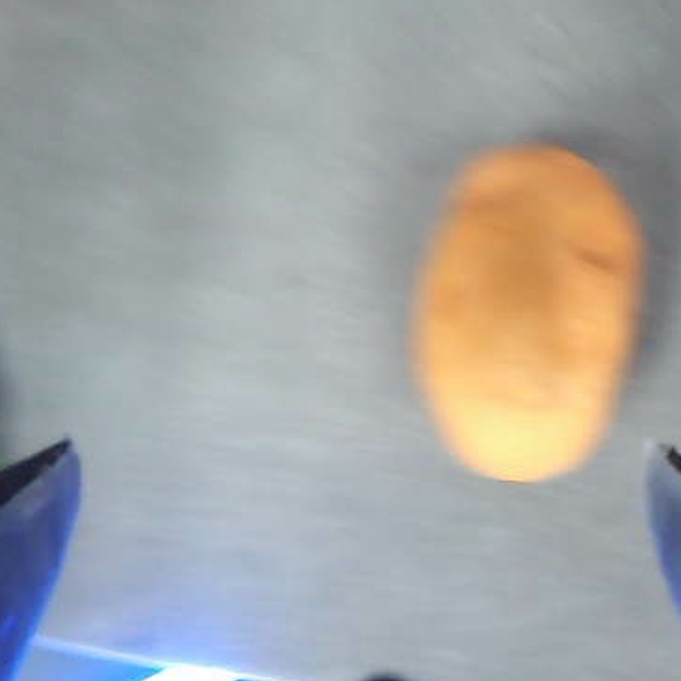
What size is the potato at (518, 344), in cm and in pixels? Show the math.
Real size ≈ 9.3 cm
Edge pixels: (489, 475), (562, 149)
Size in pixels = √((562 − 489)² + (475 − 149)²) = 334 px
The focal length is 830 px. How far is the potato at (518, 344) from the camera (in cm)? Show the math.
Distance from the camera = focal length × real size ÷ size in pixels = 830 × 9.3 ÷ 334 = 23.1 cm
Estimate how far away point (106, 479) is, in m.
0.321
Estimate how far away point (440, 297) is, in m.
0.235
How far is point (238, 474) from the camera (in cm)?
30.4
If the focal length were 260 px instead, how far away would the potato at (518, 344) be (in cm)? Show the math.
Distance from the camera = focal length × real size ÷ size in pixels = 260 × 9.3 ÷ 334 = 7.2 cm
